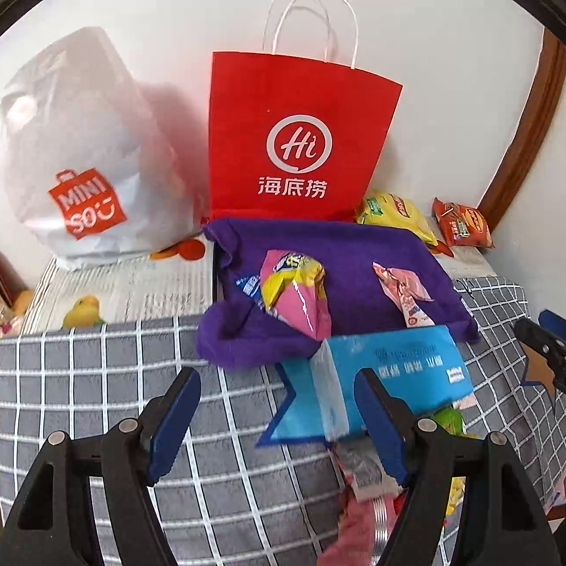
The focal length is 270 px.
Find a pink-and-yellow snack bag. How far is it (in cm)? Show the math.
Position in the image: (294, 291)
Opposite edges: (289, 251), (298, 330)
Apparent size = √((298 - 289)² + (330 - 251)²) = 80 px
Actual size ≈ 8.2 cm
Depth = focal length · actual size / apparent size = 270 · 8.2 / 80 = 27.7 cm
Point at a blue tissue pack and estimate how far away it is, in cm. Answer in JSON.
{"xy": [391, 370], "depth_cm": 21.3}
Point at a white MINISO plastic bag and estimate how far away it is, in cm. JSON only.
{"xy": [81, 152], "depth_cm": 18.8}
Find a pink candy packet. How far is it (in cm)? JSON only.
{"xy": [402, 291], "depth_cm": 33.0}
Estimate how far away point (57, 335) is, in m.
0.228
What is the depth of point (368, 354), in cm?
22.1
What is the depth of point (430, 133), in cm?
38.1
